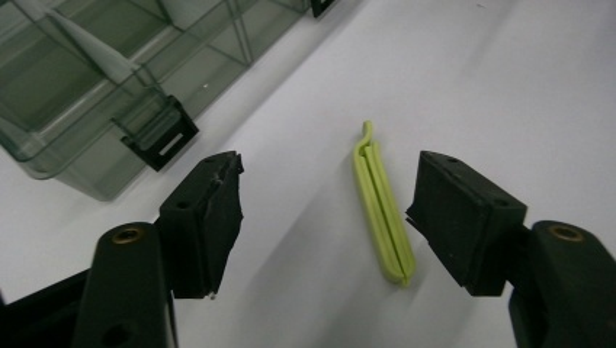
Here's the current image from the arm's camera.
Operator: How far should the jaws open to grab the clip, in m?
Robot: about 0.013 m
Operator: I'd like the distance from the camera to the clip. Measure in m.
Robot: about 0.117 m
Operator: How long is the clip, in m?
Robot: about 0.058 m
